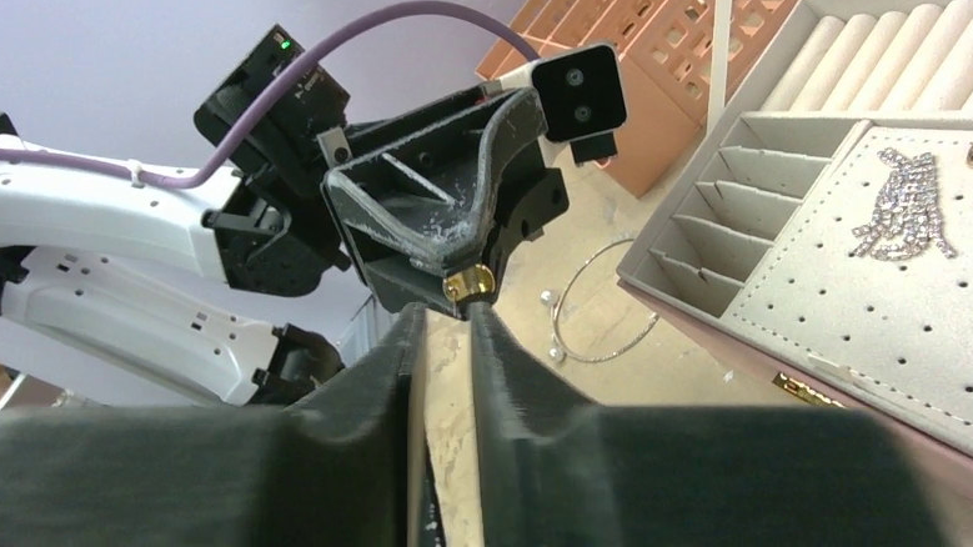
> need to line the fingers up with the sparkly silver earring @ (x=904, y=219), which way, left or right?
right
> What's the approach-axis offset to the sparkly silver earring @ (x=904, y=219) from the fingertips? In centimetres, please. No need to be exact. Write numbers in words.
four centimetres
